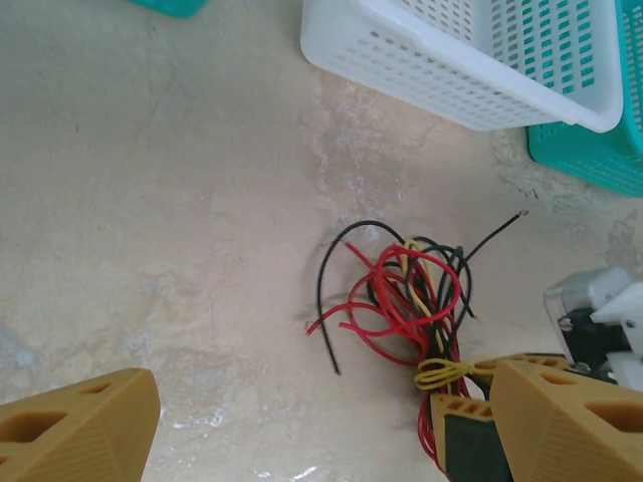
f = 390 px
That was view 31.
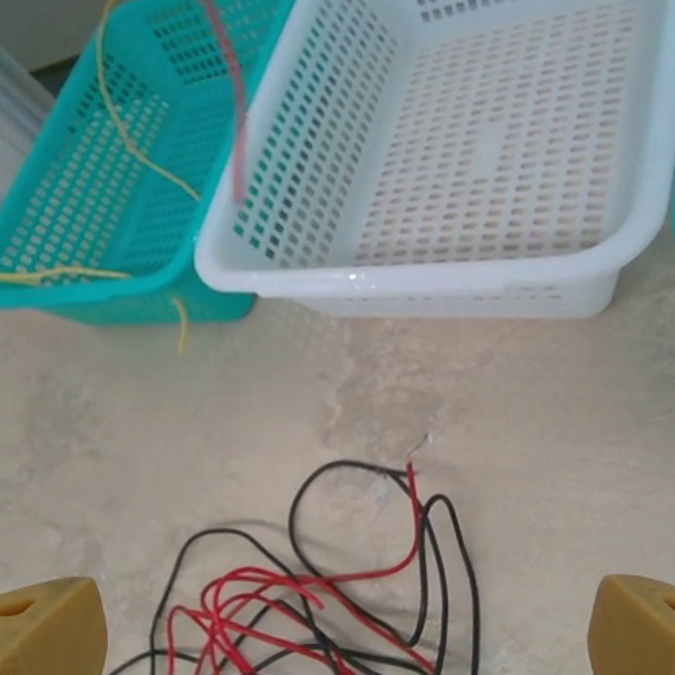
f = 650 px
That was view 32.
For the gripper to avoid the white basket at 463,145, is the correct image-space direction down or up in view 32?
down

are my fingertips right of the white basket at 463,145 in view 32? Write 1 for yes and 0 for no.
0

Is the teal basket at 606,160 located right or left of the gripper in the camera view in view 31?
right

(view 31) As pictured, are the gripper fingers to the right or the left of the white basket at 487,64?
left

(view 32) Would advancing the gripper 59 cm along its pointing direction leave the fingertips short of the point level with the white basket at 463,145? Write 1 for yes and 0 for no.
0

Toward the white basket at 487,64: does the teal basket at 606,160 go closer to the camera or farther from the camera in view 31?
closer

